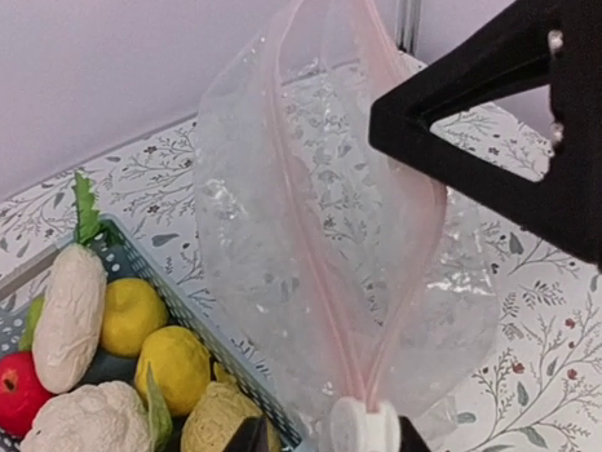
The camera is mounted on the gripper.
Give me the range from the camera to pixel (35, 350). I need it in inches. Leave out the unit.
=> 11.4
Where along the depth axis is pixel (105, 41), counting from the camera, in inches? Leave out the unit.
=> 20.9
Depth to pixel (532, 154), please. I need it in inches. Leave out the unit.
=> 21.8
